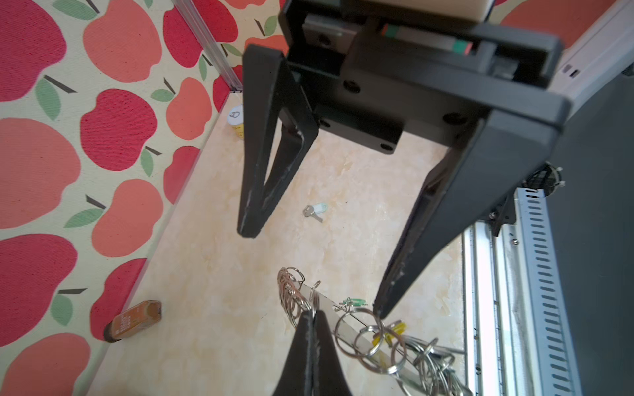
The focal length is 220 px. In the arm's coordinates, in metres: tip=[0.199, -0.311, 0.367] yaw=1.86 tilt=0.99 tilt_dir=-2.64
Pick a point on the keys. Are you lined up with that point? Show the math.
Keys: pixel (311, 212)
Where the gripper would land if lowered vertically: (369, 320)
Gap right in the picture ≈ -0.105 m
Gap up in the picture ≈ 0.207 m
Picture right, in the arm's axes = (cos(yaw), sin(yaw)) = (cos(1.86), sin(1.86)) = (-0.285, 0.958)
Picture up, in the arm's axes = (-sin(yaw), cos(yaw)) = (-0.958, -0.285)
Move = gap right × picture right + gap up × picture up = -0.105 × (-0.285, 0.958) + 0.207 × (-0.958, -0.285) = (-0.168, -0.160) m
New position = tip + move = (0.199, -0.311) + (-0.168, -0.160) = (0.031, -0.471) m
Length of the move = √((-0.168)² + (-0.160)²) = 0.232 m
Lined up (within 0.02 m)? 0.232 ≥ 0.02, so no
